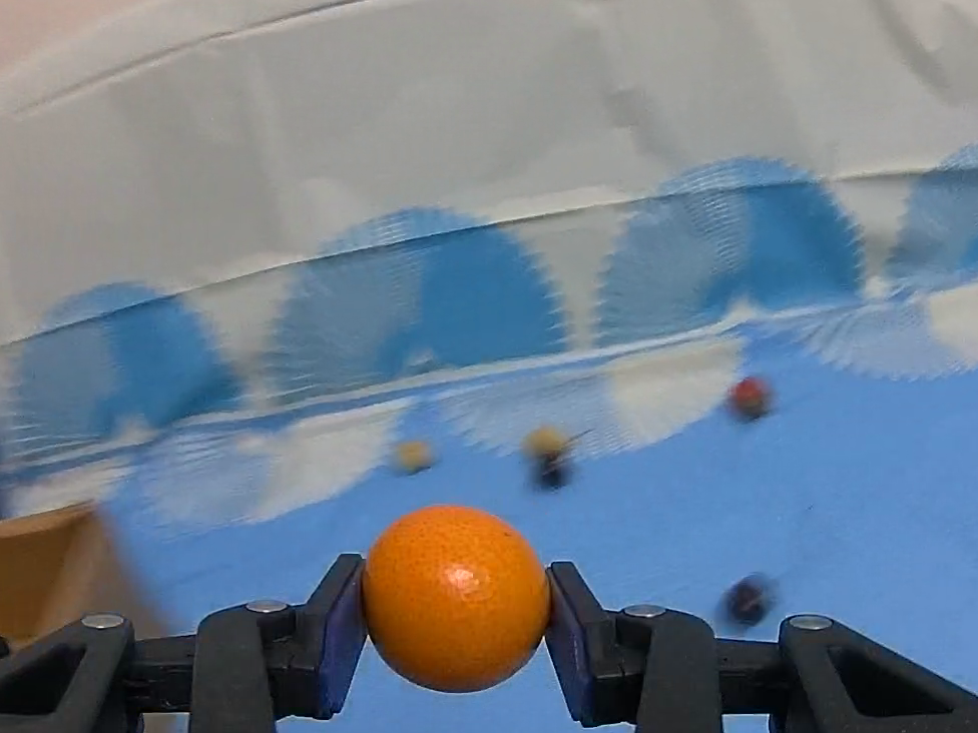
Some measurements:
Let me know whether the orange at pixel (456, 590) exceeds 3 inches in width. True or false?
False
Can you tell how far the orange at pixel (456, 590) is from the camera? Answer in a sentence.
The camera sees the orange at pixel (456, 590) at a depth of 4.7 inches.
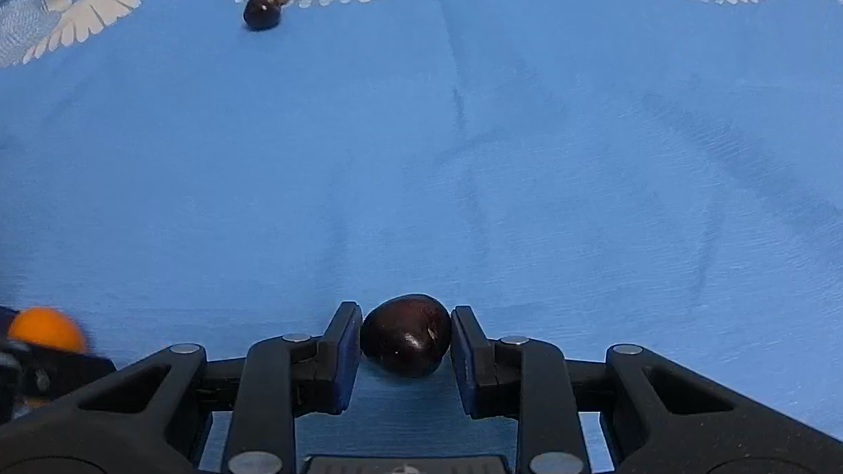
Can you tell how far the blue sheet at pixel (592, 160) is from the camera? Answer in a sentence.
The camera sees the blue sheet at pixel (592, 160) at a depth of 9.0 inches.
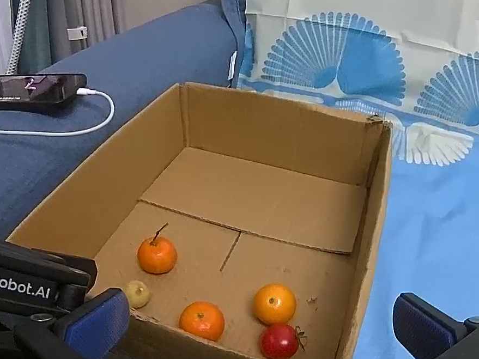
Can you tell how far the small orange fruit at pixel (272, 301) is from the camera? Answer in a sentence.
The camera sees the small orange fruit at pixel (272, 301) at a depth of 13.5 inches.
